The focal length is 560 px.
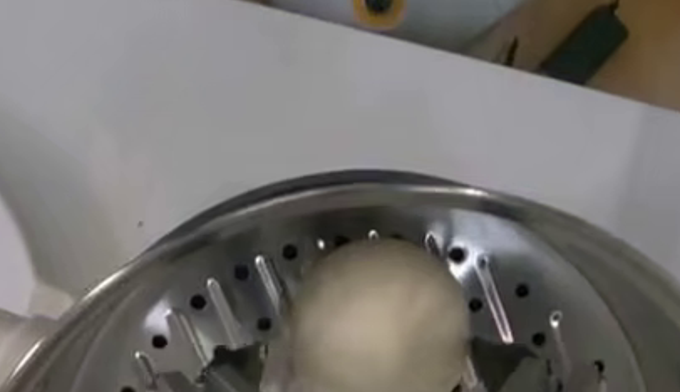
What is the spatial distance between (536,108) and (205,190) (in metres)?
0.24

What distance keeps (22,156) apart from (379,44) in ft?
0.83

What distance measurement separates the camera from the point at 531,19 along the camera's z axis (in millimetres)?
1155

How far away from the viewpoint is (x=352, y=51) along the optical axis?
390mm

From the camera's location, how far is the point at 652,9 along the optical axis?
1.17 m

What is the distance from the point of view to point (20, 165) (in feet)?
1.25

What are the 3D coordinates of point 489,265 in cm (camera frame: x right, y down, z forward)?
(6.9, 3.2, 25.2)

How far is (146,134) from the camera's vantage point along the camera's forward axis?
0.38m

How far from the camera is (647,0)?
116.9 cm

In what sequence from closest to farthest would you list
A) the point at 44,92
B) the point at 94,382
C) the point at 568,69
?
the point at 94,382
the point at 44,92
the point at 568,69

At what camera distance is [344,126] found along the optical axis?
1.287 ft

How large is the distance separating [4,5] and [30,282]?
0.591 feet

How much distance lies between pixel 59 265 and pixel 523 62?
101.3 centimetres

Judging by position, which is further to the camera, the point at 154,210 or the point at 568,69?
the point at 568,69

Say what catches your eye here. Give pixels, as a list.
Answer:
- baozi [374,319]

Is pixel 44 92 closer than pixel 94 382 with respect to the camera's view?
No

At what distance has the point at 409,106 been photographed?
394 mm

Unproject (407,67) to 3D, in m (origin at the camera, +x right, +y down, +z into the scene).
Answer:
(0.048, -0.089, 0.392)
